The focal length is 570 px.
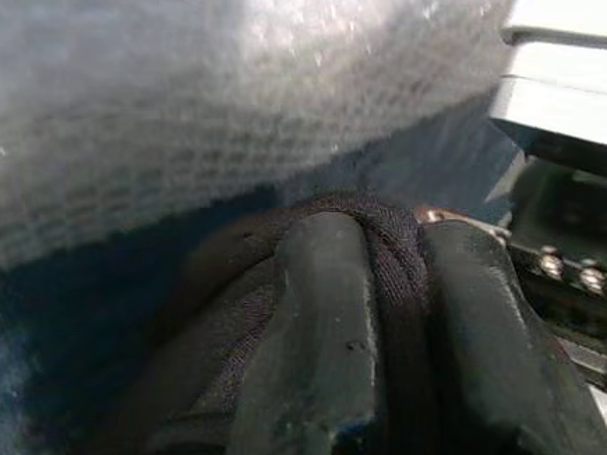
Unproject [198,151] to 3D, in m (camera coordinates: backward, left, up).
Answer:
(-0.145, 0.026, 0.019)

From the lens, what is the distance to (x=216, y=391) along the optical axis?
0.322ft

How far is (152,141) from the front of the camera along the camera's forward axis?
0.434ft

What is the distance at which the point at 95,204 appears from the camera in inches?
5.58

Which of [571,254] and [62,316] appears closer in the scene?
[571,254]

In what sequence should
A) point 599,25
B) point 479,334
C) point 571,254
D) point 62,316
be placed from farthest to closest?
point 62,316, point 571,254, point 599,25, point 479,334

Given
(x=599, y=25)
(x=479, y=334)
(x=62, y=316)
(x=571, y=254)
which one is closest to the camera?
(x=479, y=334)

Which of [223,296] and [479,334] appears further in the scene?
[223,296]

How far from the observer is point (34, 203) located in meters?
0.131

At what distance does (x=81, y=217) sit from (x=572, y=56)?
0.377ft

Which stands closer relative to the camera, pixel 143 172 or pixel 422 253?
pixel 422 253

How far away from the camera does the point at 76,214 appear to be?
5.57 inches

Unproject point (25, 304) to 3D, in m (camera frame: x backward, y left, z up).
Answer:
(-0.162, 0.076, -0.021)

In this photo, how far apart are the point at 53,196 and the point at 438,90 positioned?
0.420 feet

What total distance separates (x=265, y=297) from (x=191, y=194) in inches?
2.34

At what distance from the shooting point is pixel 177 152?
0.141 m

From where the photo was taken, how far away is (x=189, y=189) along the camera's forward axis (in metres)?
0.157

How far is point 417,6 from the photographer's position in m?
0.144

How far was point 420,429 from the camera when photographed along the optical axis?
0.217ft

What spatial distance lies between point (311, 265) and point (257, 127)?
8.2 centimetres

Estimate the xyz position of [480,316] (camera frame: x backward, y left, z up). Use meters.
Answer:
(-0.065, -0.020, -0.010)

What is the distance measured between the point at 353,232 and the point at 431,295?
0.054 ft
